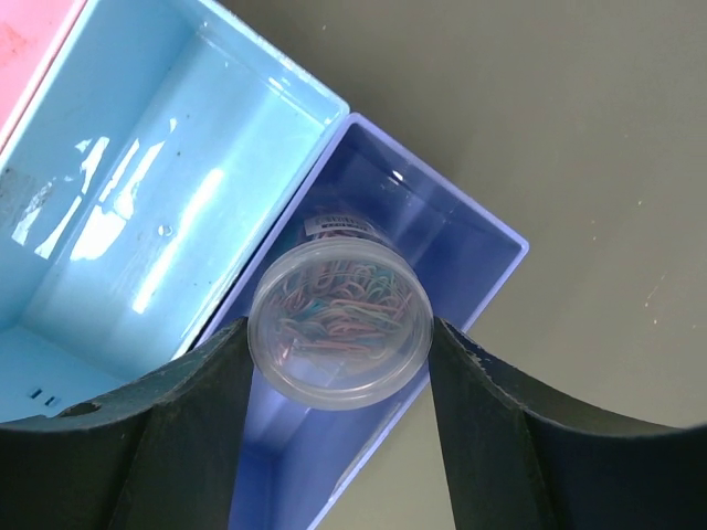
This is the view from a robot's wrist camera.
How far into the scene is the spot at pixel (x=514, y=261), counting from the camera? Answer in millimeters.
144mm.

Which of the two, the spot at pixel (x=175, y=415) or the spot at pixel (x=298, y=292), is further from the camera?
The spot at pixel (x=298, y=292).

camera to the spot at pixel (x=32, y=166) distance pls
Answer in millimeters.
135mm.

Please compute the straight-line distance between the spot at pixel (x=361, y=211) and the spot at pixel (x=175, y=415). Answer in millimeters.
141mm.

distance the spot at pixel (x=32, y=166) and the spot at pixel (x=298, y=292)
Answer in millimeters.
93mm.

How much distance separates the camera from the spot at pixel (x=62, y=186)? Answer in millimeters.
161mm.

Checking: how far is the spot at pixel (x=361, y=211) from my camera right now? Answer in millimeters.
203mm.

